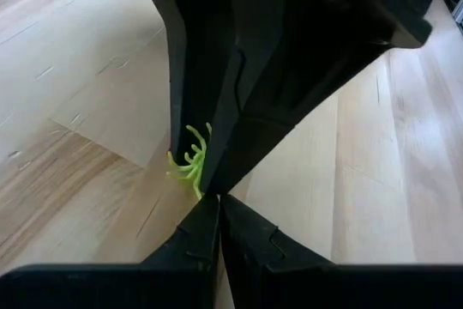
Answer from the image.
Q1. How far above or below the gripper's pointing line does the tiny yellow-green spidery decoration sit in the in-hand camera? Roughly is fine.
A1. 1 cm up

